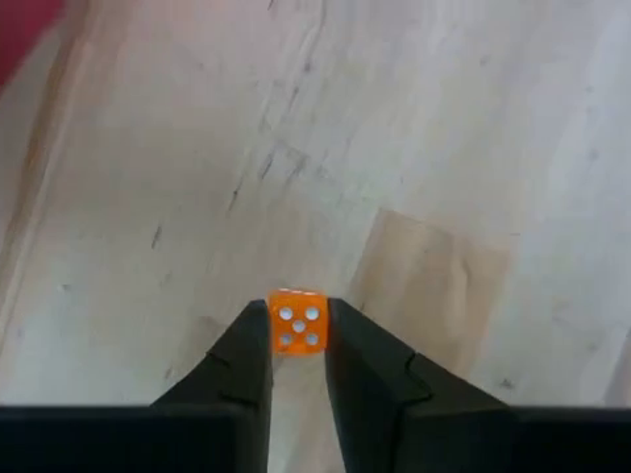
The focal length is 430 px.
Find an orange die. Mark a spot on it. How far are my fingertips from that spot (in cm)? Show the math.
Where the fingertips would meet: pixel (299, 315), depth ≈ 11.0 cm
Orange die: pixel (299, 315), depth ≈ 10.5 cm
Ahead = object depth - fingertip depth = 10.5 - 11.0 = -0.5 cm
Right of the fingertips ≈ 0.0 cm
Down from the fingertips ≈ -0.1 cm
Distance = √(ahead² + right² + down²) = √((-0.5)² + 0.0² + (-0.1)²) = 0.5 cm
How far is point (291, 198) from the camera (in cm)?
12.6
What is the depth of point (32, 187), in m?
0.123
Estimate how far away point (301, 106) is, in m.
0.124
